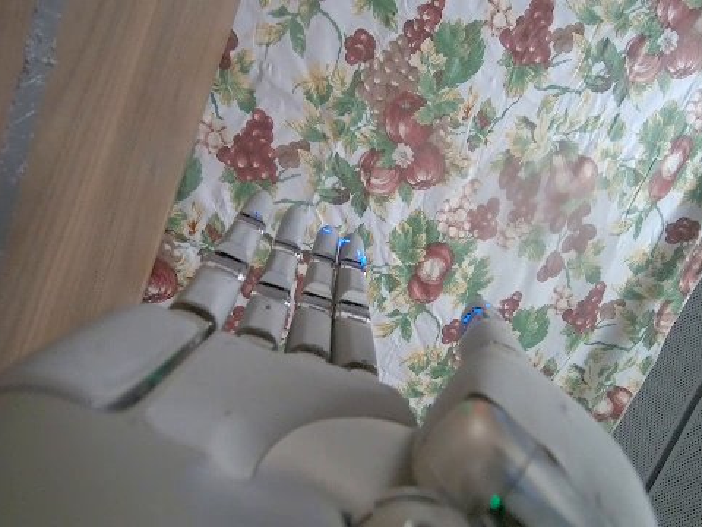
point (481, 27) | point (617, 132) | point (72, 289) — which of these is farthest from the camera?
point (617, 132)

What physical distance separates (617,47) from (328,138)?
439 millimetres

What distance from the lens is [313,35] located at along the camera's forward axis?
44.4 centimetres

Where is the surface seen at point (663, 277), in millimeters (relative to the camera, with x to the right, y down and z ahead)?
(534, 23, 551)

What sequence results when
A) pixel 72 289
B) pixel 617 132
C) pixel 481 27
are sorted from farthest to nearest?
pixel 617 132
pixel 481 27
pixel 72 289

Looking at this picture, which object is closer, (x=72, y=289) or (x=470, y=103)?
(x=72, y=289)

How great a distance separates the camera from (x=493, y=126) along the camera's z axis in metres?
0.486

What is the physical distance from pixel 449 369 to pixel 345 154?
370 mm

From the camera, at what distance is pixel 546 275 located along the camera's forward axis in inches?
21.33

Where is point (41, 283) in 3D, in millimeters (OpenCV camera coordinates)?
(-238, 14, 256)

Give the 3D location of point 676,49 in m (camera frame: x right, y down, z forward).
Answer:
(0.483, -0.293, 0.489)

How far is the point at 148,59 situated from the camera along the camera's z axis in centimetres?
28.8

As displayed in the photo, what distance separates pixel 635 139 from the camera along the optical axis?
51.1 cm

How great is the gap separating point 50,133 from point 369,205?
0.351 metres

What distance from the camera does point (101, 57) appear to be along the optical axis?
23.6 centimetres

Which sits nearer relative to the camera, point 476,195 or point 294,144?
point 294,144

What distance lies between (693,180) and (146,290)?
880 millimetres

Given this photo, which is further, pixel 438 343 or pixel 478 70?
pixel 438 343

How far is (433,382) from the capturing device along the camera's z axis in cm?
55.9

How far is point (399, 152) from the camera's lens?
479 mm

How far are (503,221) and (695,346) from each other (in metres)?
1.081

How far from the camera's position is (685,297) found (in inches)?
22.55

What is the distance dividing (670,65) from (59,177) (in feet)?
2.500
